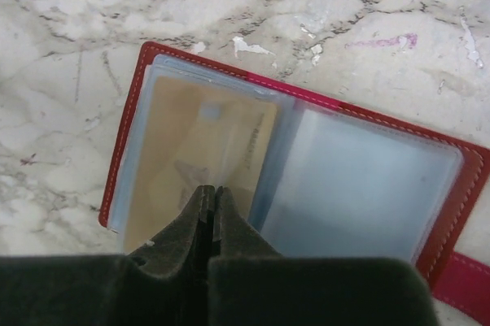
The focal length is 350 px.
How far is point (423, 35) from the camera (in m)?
0.135
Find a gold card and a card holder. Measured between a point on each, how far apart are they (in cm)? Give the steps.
Gold card: at (211, 123), depth ≈ 15.1 cm
Card holder: at (360, 184), depth ≈ 14.0 cm
Difference in the image plane ≈ 6.5 cm
Depth difference = 15.1 - 14.0 = 1.1 cm
Total distance = sqrt(difference in the image plane^2 + depth difference^2) = sqrt(6.5^2 + 1.1^2) = 6.6 cm
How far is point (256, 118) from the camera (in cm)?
14.4
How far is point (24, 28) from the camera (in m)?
0.210
